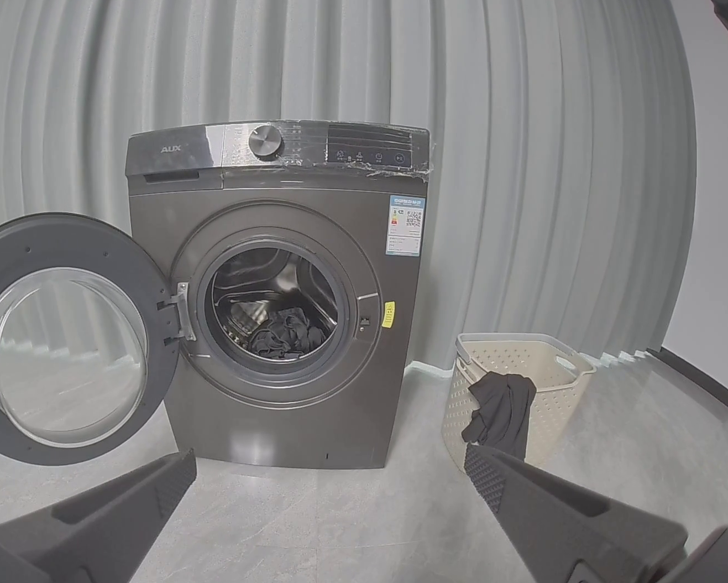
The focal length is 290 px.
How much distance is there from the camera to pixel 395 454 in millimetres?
809

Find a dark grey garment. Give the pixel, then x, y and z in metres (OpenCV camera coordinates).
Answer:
[502, 410], at (0.327, 0.269, 0.606)

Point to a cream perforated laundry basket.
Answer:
(546,381)

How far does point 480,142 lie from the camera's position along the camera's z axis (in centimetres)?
102.8

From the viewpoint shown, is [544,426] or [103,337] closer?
[544,426]

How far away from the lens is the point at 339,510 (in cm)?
60.2

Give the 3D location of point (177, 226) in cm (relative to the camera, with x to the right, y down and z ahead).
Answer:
(-36.2, -13.4, 48.7)

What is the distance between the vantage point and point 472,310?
1276 mm

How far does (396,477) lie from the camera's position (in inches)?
28.50

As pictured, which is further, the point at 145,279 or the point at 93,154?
the point at 93,154

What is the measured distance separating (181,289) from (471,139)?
44.16 inches

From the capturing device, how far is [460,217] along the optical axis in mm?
1136

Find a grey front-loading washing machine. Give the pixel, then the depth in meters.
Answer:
(281, 284), 0.823 meters

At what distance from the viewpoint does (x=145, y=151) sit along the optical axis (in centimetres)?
42.9

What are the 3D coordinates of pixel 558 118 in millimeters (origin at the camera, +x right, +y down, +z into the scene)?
(868, -758, 1037)

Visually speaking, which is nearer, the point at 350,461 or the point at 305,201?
the point at 305,201

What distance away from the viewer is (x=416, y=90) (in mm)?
955

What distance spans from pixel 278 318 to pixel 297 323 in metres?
0.065

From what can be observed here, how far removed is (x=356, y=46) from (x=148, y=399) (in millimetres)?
1270

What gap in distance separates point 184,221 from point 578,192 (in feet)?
5.095
